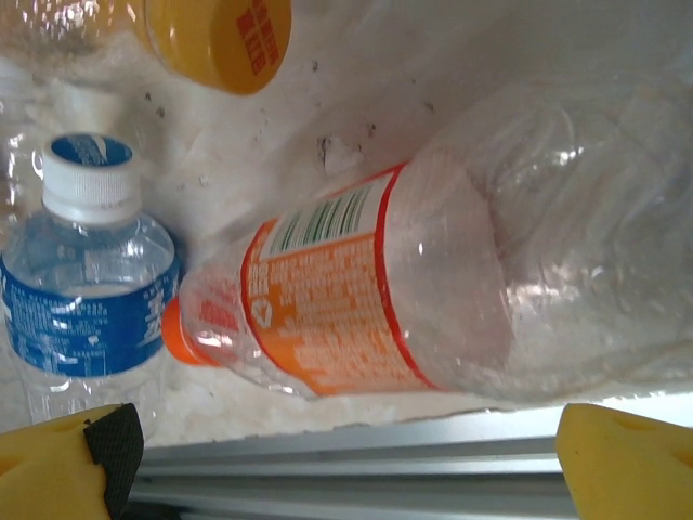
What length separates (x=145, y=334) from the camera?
17.5 cm

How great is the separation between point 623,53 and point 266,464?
25.1 centimetres

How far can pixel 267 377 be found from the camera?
0.370 ft

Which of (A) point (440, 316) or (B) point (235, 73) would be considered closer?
(A) point (440, 316)

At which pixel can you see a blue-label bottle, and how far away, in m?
(88,303), 0.151 m

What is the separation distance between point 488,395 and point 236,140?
122mm

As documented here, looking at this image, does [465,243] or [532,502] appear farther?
[532,502]

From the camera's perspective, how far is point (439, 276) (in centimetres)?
7.1

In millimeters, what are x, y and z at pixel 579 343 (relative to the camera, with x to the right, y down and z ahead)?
(35, 12, 64)

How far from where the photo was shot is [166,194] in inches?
7.30

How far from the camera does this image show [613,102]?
3.14 inches

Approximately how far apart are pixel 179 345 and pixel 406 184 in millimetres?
104

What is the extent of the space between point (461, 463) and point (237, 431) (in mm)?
129

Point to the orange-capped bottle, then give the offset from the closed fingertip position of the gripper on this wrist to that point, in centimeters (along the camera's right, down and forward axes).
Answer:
(357,294), offset (0.1, -3.0, -1.5)

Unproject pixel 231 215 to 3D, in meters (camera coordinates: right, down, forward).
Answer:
(-0.046, -0.020, 0.171)

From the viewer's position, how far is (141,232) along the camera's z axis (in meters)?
0.17

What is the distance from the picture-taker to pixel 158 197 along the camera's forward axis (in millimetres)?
189

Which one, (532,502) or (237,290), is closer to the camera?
(237,290)

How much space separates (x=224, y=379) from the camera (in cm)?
22.2

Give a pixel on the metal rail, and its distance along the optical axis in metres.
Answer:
(347, 462), 0.206 metres
